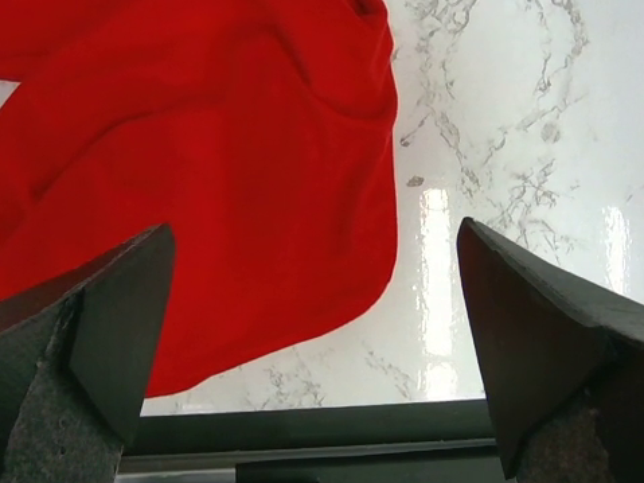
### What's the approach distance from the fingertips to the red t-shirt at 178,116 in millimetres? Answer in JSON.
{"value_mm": 114}

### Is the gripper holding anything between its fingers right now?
No, the fingers are open with nothing clamped between them.

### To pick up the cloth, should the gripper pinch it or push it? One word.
Pinch

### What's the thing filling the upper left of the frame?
A piece of red fabric

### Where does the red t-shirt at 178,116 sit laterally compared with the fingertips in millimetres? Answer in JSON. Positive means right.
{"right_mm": -71}

